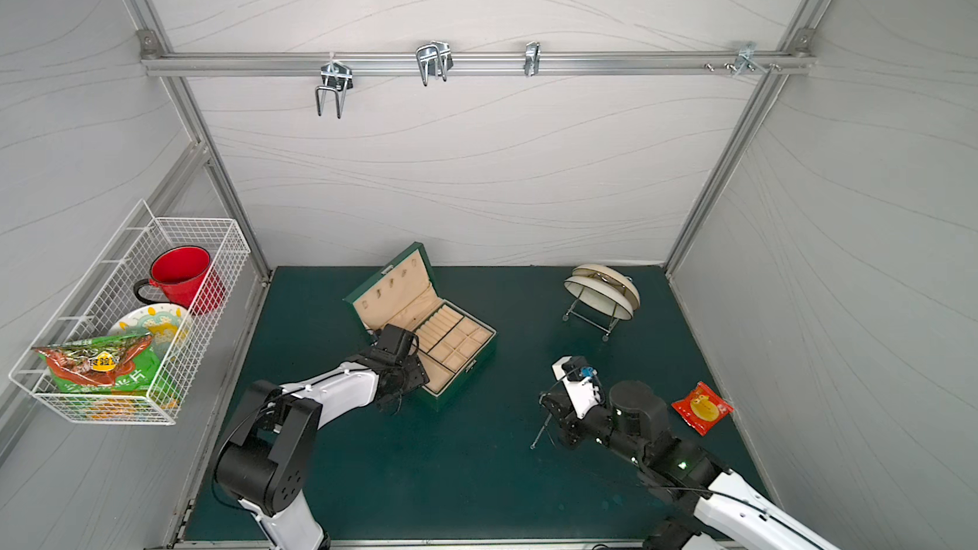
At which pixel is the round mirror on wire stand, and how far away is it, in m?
(605, 297), 0.944 m
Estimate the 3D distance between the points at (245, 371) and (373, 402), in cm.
50.3
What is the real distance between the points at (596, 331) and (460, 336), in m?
0.348
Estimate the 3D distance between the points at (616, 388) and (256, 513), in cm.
49.9
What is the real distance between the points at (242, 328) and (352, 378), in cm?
68.2
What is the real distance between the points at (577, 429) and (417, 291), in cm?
52.3
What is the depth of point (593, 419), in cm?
66.3
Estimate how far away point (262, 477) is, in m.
0.468
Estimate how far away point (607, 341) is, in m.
1.073
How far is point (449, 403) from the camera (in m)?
0.967
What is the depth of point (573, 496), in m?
0.843
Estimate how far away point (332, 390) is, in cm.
57.2
